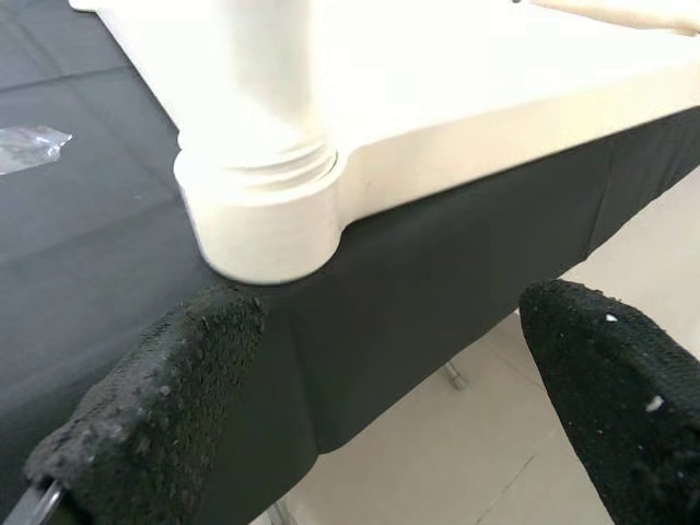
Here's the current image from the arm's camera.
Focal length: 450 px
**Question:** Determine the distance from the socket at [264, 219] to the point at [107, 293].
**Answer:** 2.8 inches.

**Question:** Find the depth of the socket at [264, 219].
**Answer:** 6.1 inches.

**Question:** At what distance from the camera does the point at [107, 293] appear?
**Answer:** 6.7 inches.

